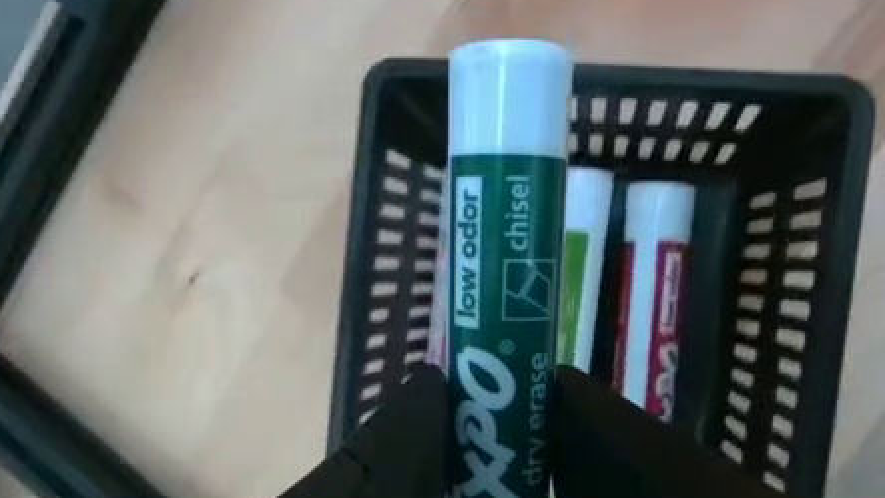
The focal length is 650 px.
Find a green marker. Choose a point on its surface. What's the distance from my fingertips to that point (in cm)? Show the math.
Where the fingertips would meet: at (502, 400), depth ≈ 11.0 cm
Green marker: at (511, 72), depth ≈ 8.8 cm
Ahead = object depth − fingertip depth = 8.8 − 11.0 = -2.2 cm
Right of the fingertips ≈ -0.1 cm
Down from the fingertips ≈ -4.8 cm
Distance = √(ahead² + right² + down²) = √((-2.2)² + (-0.1)² + (-4.8)²) = 5.3 cm
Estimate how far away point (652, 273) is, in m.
0.176
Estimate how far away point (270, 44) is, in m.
0.223
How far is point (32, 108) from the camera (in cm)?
22.8
